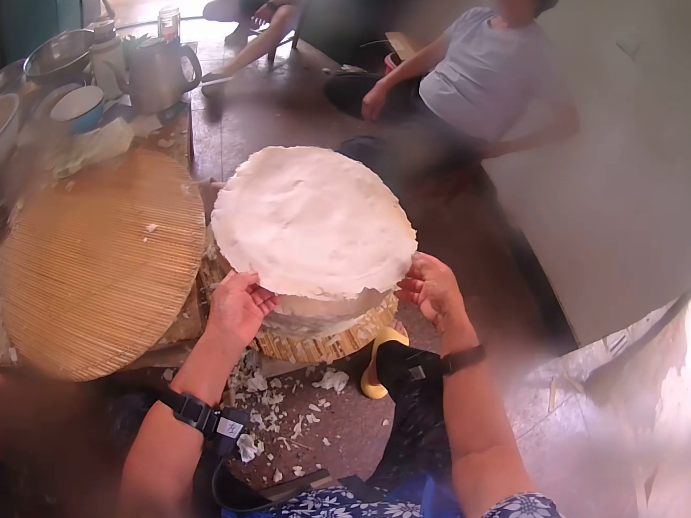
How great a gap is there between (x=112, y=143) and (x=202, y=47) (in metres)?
1.628

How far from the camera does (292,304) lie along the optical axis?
49.6 cm

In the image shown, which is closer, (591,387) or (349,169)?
(349,169)

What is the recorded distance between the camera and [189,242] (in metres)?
0.431

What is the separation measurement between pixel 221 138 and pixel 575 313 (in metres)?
1.615

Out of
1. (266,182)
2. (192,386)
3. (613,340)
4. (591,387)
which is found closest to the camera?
(192,386)

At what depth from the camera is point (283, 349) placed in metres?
0.590

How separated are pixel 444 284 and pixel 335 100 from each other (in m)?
0.848

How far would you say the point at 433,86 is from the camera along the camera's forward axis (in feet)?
2.832

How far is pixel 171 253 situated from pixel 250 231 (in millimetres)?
135

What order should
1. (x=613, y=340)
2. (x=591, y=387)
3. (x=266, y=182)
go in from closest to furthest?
(x=266, y=182) < (x=591, y=387) < (x=613, y=340)

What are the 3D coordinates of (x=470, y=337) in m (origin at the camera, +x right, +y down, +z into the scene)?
(0.175, 0.114, 0.415)

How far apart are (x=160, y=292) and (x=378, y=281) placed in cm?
32.0

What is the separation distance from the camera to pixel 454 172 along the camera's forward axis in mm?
1199

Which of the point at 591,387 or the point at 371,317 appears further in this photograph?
the point at 591,387

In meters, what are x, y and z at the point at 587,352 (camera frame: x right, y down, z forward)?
(1.131, 0.468, 1.128)

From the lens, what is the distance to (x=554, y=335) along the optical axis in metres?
1.050

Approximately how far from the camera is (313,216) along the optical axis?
0.538m

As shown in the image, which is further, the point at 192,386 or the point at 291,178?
the point at 291,178

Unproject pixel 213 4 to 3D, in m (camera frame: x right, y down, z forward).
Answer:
(-0.736, -1.321, 1.159)

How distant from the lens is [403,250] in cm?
53.7

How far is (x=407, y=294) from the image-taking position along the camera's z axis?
51.9 cm

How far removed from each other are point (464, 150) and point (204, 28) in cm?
192.8
